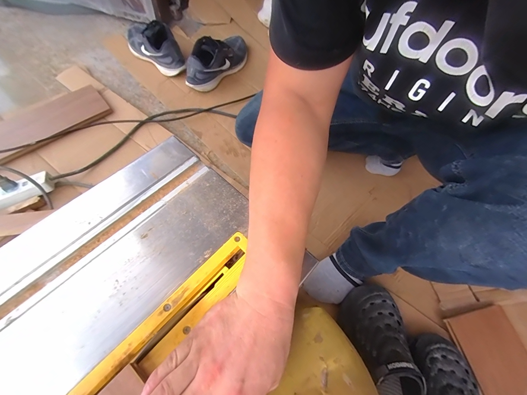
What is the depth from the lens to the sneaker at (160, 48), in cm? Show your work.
Edges: (141, 23), (170, 76)
Real size across the view ≈ 21.1 cm
Size in pixels = sqrt((170 - 141)^2 + (76 - 23)^2) = 60 px
Focal length ≈ 250 px
Distance = focal length * real size / size in pixels = 250 * 21.1 / 60 = 87.9 cm
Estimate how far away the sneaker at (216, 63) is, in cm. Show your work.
Edges: (186, 62), (246, 62)
Real size across the view ≈ 20.3 cm
Size in pixels = 246 - 186 = 60 px
Distance = focal length * real size / size in pixels = 250 * 20.3 / 60 = 84.6 cm
